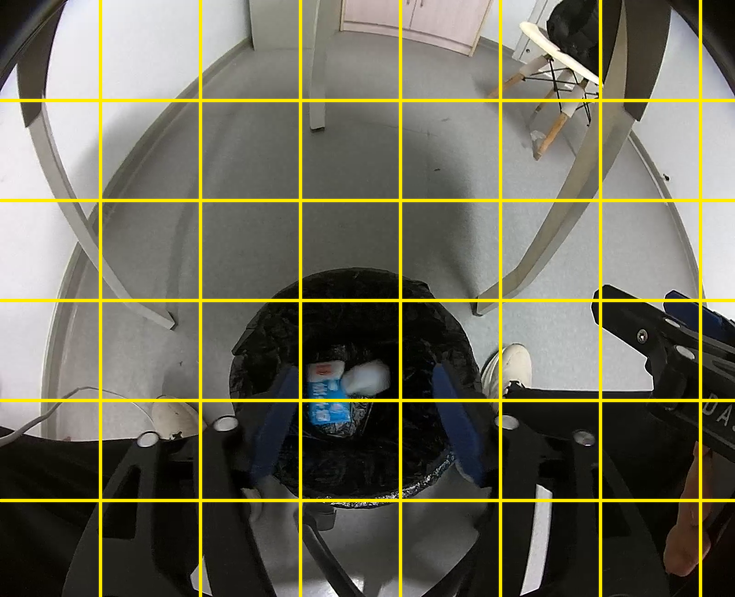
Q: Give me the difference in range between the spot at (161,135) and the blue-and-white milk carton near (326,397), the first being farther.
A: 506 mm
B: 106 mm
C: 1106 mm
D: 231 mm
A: D
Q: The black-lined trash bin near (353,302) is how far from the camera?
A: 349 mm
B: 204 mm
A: A
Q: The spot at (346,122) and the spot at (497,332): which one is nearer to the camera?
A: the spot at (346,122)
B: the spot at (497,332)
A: B
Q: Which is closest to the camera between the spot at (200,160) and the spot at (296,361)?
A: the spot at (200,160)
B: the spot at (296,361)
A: B
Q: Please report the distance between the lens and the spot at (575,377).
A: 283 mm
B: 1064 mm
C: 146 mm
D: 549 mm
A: D
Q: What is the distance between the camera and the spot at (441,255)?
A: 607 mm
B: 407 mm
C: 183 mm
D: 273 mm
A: A
